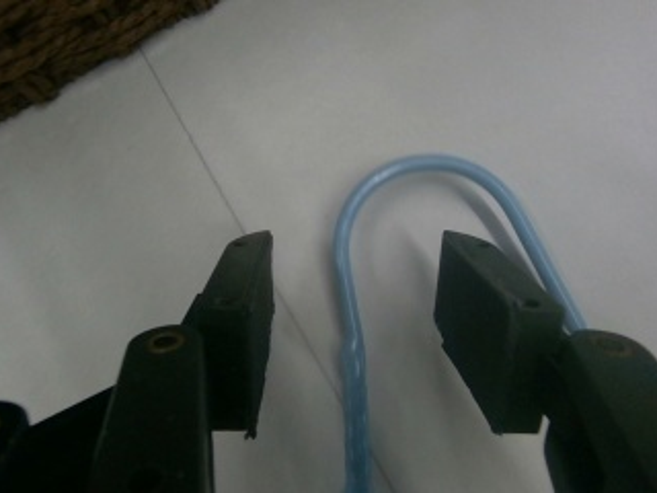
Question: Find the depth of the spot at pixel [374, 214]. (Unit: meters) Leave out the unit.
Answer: 0.121

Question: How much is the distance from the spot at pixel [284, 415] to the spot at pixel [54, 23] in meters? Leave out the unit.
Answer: 0.115

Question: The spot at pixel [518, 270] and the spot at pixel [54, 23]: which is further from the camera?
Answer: spot at pixel [54, 23]

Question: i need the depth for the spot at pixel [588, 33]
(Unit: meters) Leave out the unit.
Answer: 0.131

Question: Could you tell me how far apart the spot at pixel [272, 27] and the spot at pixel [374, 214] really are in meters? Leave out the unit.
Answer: 0.065

